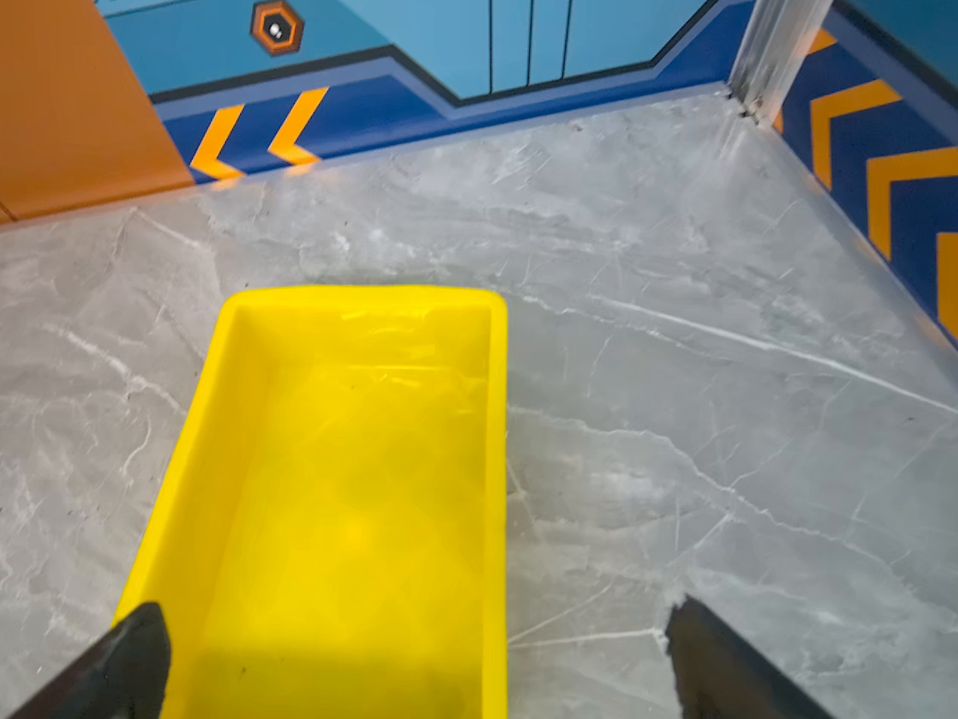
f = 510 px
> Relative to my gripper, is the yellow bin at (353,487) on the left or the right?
left
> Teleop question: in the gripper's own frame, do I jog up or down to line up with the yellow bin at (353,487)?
down
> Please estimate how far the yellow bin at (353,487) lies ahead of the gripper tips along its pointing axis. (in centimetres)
18.5 centimeters
